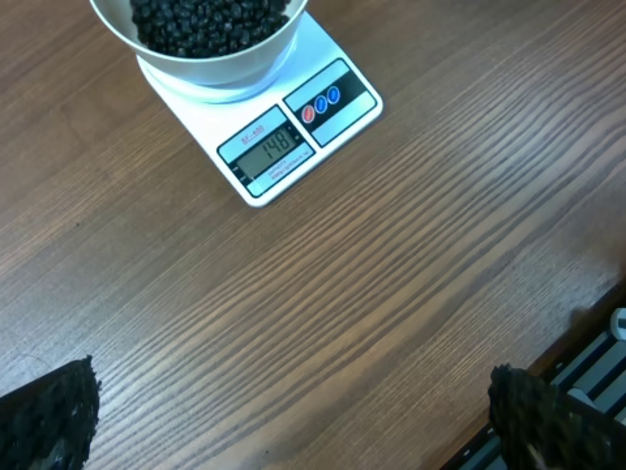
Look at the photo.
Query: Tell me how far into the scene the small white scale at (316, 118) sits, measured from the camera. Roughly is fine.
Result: 37 centimeters
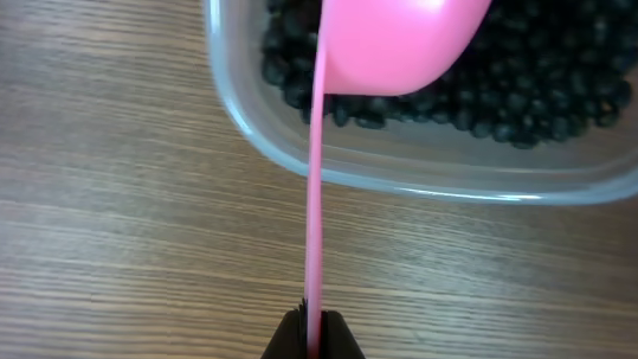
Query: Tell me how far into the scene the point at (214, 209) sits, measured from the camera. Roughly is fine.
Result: 21 centimeters
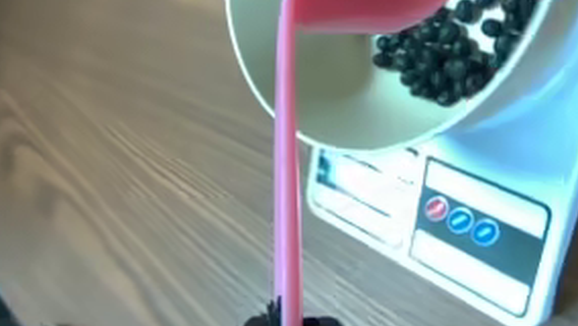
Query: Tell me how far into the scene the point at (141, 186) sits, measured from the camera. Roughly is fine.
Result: 57 centimeters
